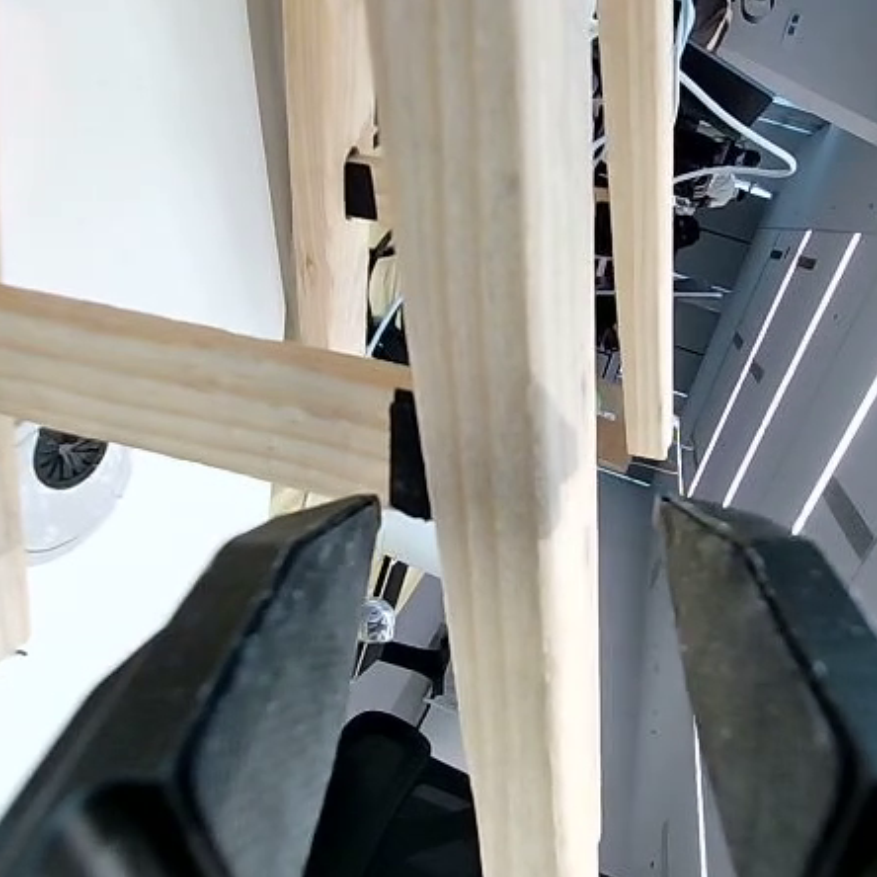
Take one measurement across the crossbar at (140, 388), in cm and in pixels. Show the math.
Physical size ≈ 2.7 cm
Edge pixels: (128, 446), (156, 316)
Size in the image = √((156 − 128)² + (446 − 316)²) = 133 px
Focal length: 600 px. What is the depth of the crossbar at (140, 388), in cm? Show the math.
Distance from the camera = focal length × physical size / size in the image = 600 × 2.7 / 133 = 12.2 cm
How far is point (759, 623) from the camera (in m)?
0.066
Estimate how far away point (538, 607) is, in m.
0.094
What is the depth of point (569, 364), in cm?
8.6
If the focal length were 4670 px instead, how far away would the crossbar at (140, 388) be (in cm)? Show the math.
Distance from the camera = focal length × physical size / size in the image = 4670 × 2.7 / 133 = 94.8 cm
